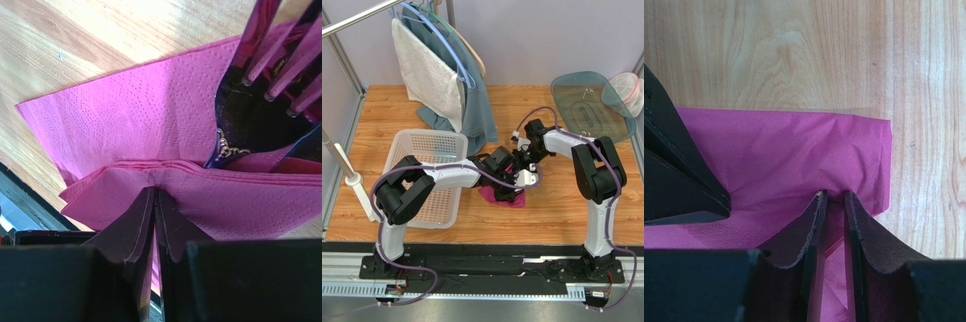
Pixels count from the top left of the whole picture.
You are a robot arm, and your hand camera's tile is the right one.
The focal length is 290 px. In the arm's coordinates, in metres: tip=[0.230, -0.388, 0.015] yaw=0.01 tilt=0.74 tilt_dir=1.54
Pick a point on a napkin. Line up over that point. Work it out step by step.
Napkin: at (789, 147)
Spot straight below the gripper: (835, 196)
Error right in the picture ~ -0.025 m
Error up in the picture ~ 0.026 m
Picture right, in the arm's axes = (cos(yaw), sin(yaw)) = (cos(0.01), sin(0.01)) = (1.000, 0.010)
Picture up, in the arm's axes = (-sin(yaw), cos(yaw)) = (-0.010, 1.000)
Move = error right * picture right + error up * picture up = -0.025 * (1.000, 0.010) + 0.026 * (-0.010, 1.000) = (-0.025, 0.026) m
New position = tip + move = (0.230, -0.388) + (-0.025, 0.026) = (0.205, -0.362) m
Length of the move = sqrt((-0.025)**2 + 0.026**2) = 0.036 m
Lined up already (within 0.02 m)? 0.036 >= 0.02, so no
